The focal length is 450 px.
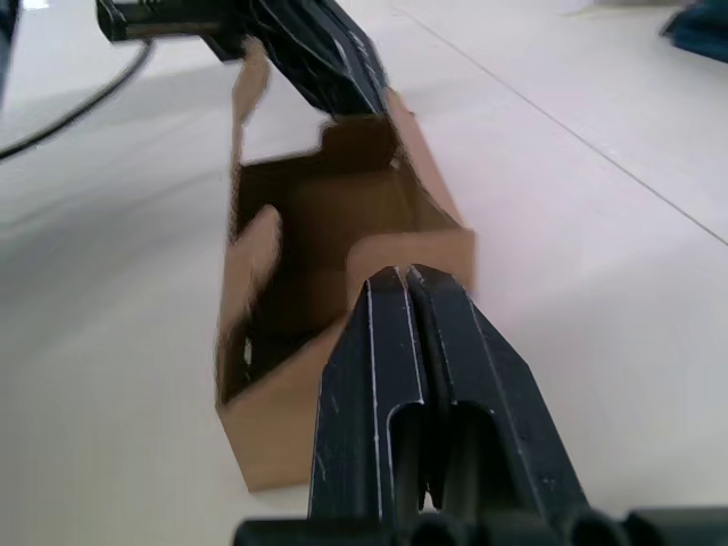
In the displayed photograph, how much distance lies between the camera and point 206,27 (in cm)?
15.9

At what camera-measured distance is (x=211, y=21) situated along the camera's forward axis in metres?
0.158

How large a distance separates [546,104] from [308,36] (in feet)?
0.802

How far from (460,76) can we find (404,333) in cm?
34.4

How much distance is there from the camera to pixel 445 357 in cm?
6.3

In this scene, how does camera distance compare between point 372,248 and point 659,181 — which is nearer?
point 372,248

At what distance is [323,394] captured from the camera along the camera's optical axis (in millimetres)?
63

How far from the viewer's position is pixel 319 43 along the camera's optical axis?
0.473 feet

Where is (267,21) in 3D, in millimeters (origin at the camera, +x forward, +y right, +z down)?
(152, -33, -86)

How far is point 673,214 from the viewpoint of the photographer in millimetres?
245

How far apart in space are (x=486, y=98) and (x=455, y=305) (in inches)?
12.11

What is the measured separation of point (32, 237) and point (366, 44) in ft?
0.718

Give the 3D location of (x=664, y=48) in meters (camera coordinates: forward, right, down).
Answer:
(0.383, 0.261, -0.194)

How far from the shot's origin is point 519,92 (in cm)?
34.2

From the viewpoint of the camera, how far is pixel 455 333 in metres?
0.066

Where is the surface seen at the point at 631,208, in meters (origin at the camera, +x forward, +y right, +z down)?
(0.250, 0.151, -0.036)

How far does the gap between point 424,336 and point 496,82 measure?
13.40 inches

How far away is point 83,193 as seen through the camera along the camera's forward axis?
269 millimetres

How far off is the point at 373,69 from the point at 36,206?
0.231 metres
